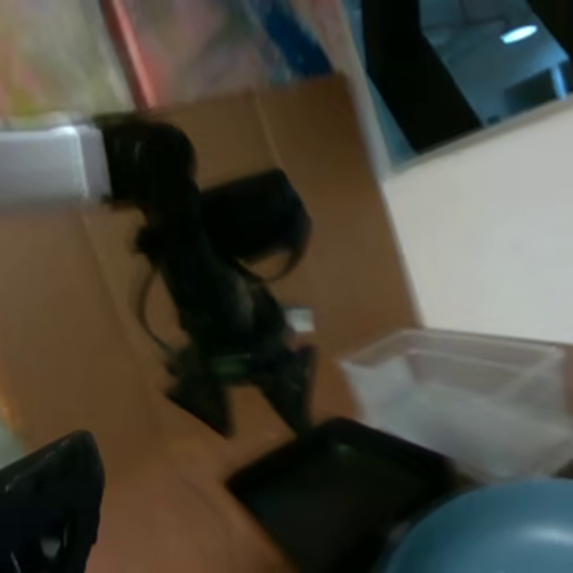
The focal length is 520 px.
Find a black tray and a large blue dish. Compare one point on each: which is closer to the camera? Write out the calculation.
Black tray: pixel (331, 491), depth ≈ 61.6 cm
Large blue dish: pixel (527, 526), depth ≈ 43.6 cm
Depths: 43.6 < 61.6
Closer to the camera: large blue dish
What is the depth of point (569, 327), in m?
0.833
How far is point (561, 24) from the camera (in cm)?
73.2
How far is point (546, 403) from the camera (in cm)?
56.8
